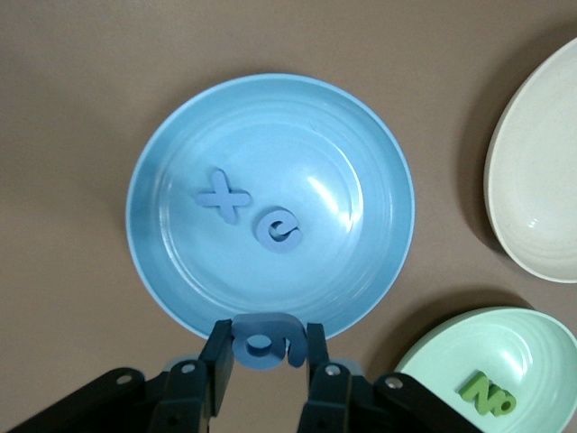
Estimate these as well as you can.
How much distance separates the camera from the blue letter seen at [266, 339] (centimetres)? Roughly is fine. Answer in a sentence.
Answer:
The blue letter seen at [266, 339] sits 15 centimetres from the camera.
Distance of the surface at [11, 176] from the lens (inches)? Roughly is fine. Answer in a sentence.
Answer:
From the viewpoint of this photo, the surface at [11, 176] is 9 inches away.
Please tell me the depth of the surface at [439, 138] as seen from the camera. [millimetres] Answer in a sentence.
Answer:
The camera is separated from the surface at [439, 138] by 265 millimetres.
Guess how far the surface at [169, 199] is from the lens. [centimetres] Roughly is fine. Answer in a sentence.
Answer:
The surface at [169, 199] lies at roughly 24 centimetres from the camera.
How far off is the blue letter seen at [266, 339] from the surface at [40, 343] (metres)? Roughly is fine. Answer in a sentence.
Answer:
The real-world distance between the surface at [40, 343] and the blue letter seen at [266, 339] is approximately 0.22 metres.
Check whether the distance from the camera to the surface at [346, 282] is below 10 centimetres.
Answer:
Nope
